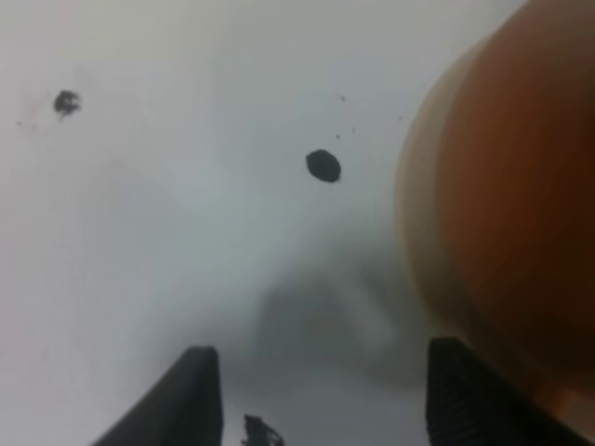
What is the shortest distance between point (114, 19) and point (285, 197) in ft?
0.23

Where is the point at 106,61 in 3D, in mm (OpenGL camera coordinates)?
(-55, 46, -163)

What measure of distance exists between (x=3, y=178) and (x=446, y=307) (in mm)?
124

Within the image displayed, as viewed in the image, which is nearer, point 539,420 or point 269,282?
point 539,420

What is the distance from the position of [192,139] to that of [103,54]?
0.119 feet

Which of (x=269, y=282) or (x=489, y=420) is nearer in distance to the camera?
(x=489, y=420)

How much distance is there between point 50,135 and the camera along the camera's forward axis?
0.523 ft

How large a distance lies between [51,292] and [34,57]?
0.07 m

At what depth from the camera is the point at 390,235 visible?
15.4cm

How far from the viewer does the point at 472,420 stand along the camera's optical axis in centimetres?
9.1

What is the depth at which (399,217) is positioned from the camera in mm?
154

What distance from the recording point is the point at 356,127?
0.16m

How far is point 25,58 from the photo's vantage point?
163 mm

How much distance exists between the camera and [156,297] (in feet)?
0.50

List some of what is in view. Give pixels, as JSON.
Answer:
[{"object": "brown teapot", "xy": [521, 205]}]

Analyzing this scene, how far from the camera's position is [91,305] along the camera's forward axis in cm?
15.4

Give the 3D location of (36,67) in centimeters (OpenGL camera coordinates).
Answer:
(-7.5, 4.5, -16.3)
